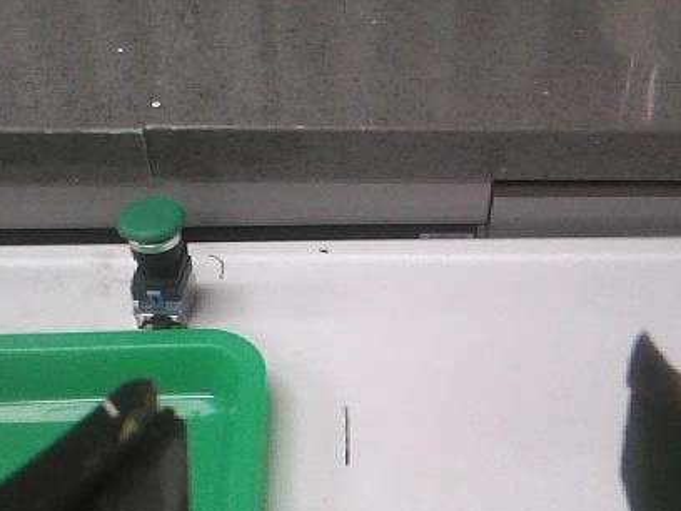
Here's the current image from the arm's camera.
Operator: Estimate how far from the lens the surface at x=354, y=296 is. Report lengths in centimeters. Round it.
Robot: 53
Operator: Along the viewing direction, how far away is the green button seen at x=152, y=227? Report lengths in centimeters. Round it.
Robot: 47
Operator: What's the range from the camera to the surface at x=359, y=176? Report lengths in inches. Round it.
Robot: 21
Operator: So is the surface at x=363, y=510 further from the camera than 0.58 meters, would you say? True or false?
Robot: False.
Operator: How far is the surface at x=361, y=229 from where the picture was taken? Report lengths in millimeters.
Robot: 585
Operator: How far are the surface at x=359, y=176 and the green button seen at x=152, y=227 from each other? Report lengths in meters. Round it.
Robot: 0.14
